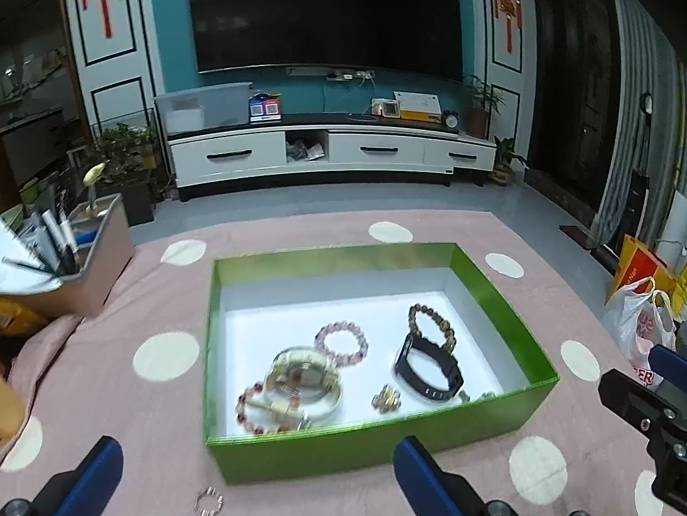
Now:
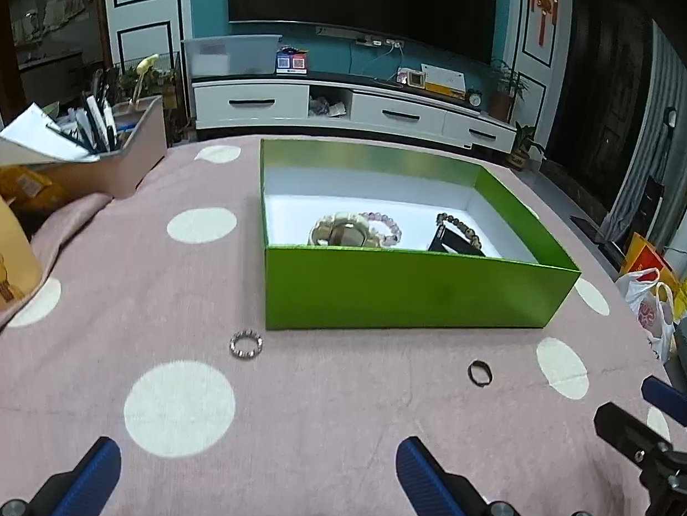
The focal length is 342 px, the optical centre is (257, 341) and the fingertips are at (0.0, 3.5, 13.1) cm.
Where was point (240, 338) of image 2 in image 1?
[202, 497]
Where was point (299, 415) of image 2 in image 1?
out of view
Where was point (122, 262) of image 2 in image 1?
[93, 405]
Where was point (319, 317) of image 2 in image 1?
[274, 475]
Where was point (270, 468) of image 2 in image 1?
out of view
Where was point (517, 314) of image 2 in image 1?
[490, 425]
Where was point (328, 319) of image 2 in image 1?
[284, 475]
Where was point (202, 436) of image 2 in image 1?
out of view
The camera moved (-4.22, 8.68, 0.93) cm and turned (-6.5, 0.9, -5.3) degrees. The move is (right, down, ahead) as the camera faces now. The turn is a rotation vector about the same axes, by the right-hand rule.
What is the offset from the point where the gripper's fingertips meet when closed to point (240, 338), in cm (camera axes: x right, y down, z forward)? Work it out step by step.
In image 1: (202, 497)
Lens distortion: too large to triangulate
Depth: about 24.0 cm
Right of the camera = (x - centre x) * depth / focal length = (240 - 257) * 24.0 / 342 = -1.2 cm
Down from the camera = (y - centre y) * depth / focal length = (338 - 341) * 24.0 / 342 = -0.2 cm
Offset = (right, down, depth) - fingertips = (-1.2, -0.2, 24.0) - (0.0, 3.5, 13.1) = (-1.2, -3.7, 10.9) cm
Between the fingers? no
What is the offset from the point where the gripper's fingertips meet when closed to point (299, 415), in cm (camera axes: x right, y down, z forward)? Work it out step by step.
In image 1: out of view, so can't triangulate
Depth: about 20.3 cm
Right of the camera: about 2.6 cm
Down from the camera: about 4.5 cm
Offset = (right, down, depth) - fingertips = (2.6, 4.5, 20.3) - (0.0, 3.5, 13.1) = (2.6, 1.0, 7.2) cm
Between the fingers? no
